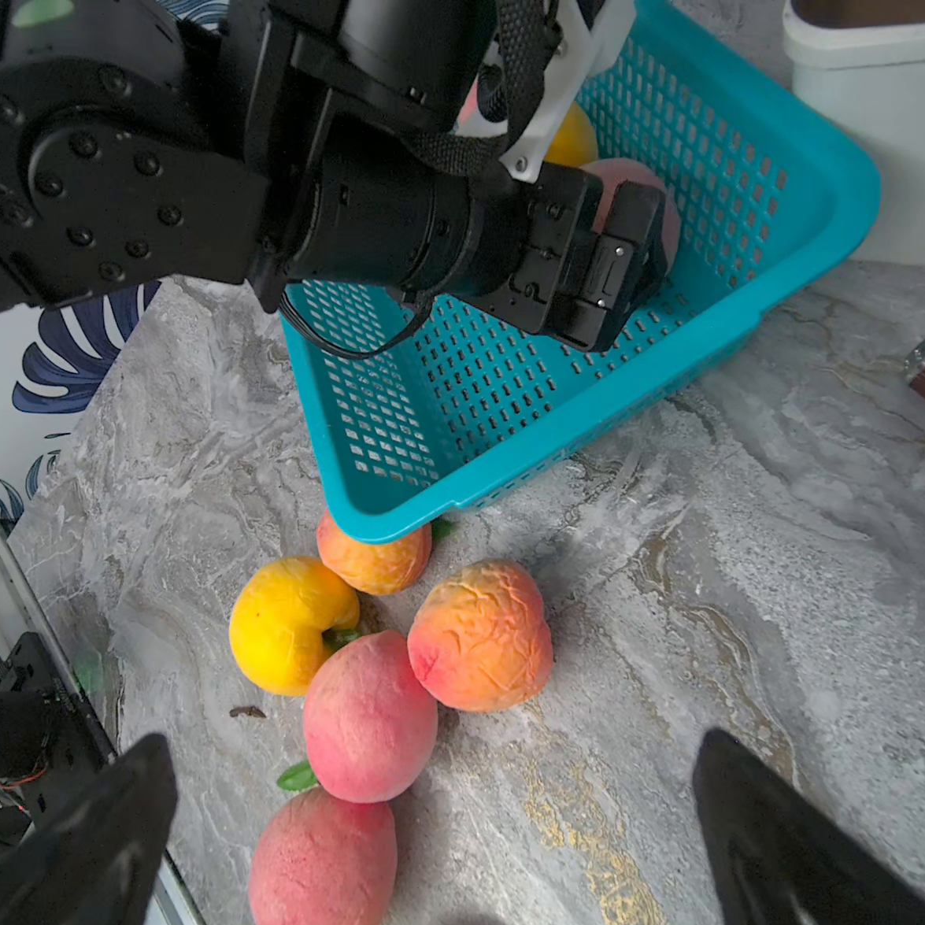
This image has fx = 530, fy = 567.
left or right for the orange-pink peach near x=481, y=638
right

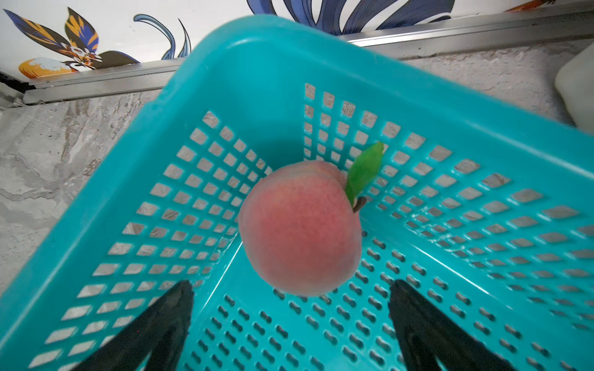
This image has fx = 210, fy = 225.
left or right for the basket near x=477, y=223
right

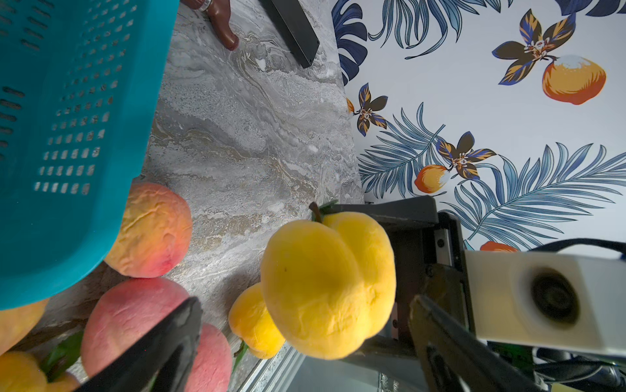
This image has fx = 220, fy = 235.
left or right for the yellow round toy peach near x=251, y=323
left

